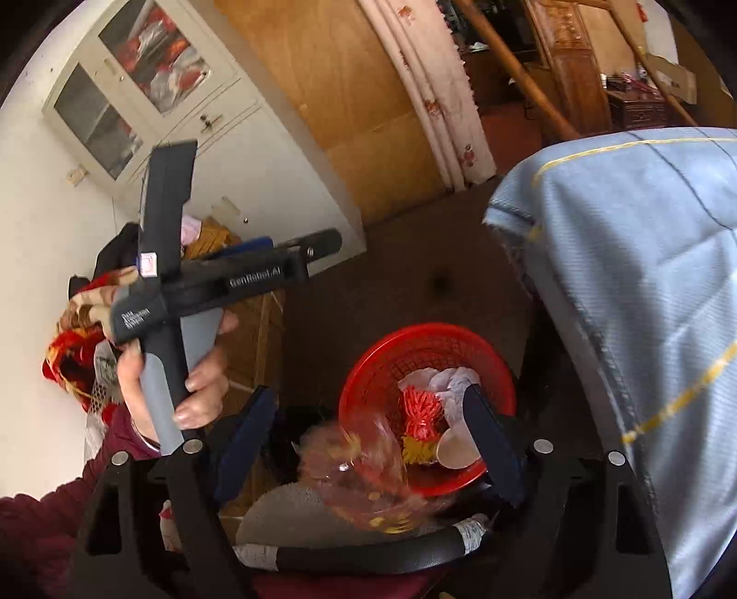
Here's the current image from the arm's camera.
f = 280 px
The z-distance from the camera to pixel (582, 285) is 120 mm.
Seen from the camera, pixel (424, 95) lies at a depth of 1071 mm.
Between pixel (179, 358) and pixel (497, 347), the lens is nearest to pixel (179, 358).
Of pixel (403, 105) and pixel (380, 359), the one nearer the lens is pixel (380, 359).
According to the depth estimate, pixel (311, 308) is 1339 mm from the camera.
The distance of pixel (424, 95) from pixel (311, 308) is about 1213 mm.
